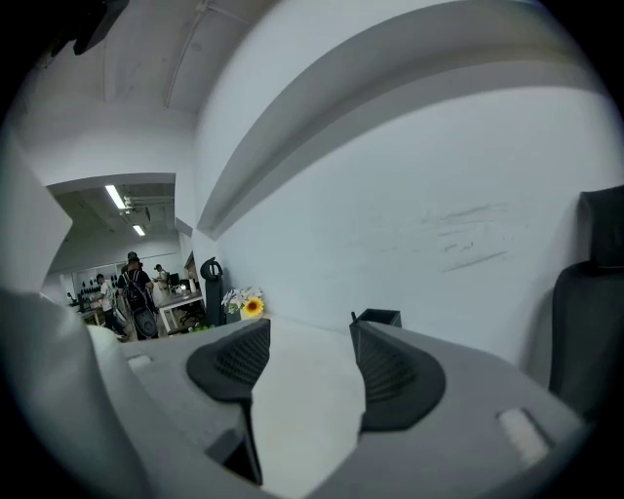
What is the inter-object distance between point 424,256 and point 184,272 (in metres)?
6.584

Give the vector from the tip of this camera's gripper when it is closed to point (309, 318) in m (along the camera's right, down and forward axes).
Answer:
(-0.010, 0.221, 0.441)

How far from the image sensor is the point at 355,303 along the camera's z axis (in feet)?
1.357

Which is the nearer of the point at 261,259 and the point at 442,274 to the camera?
the point at 442,274

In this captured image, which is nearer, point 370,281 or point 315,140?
point 370,281

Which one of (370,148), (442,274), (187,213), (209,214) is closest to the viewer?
(442,274)

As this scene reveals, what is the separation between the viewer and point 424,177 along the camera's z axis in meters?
0.260

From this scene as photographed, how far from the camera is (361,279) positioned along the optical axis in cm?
39.3

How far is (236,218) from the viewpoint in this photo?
33.90 inches

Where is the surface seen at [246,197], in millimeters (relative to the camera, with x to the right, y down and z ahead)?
(-374, -285, 748)

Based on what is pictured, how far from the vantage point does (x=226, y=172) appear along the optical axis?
1.872 ft

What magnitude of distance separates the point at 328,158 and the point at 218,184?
0.578m

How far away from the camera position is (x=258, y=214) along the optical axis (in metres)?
0.683

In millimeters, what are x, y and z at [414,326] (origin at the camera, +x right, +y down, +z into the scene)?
(257, 197, 307)

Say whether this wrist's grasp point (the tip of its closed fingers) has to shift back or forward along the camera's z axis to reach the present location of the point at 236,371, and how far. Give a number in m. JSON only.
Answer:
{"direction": "back", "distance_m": 0.051}

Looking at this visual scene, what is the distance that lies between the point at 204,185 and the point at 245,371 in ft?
3.720

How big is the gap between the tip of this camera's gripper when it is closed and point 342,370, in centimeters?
30.5

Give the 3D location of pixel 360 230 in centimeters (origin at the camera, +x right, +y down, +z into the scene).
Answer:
(12.3, -4.8, 37.7)

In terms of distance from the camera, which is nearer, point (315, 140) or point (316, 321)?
point (315, 140)

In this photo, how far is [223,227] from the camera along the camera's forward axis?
1042 millimetres

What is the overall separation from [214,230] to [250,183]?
85.1 centimetres

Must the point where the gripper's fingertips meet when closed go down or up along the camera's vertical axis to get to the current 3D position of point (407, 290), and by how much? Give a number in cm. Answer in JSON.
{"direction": "down", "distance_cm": 5.0}

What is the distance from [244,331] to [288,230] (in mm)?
507

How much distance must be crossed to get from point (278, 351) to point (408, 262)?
458 millimetres

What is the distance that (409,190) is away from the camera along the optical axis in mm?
286

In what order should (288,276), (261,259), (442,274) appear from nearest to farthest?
(442,274)
(288,276)
(261,259)

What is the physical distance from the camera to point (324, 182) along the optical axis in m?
0.426
